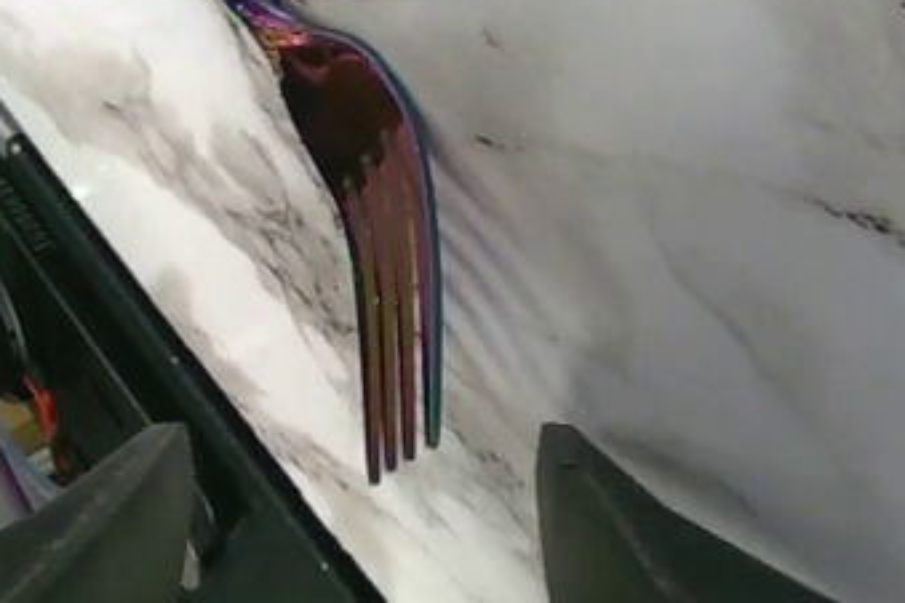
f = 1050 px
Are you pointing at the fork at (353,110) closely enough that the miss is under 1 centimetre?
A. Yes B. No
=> B.
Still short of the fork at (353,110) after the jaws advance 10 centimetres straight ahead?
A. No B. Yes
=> A.
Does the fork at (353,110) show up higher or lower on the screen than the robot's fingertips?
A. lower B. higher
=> B.
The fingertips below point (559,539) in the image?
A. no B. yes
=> A.
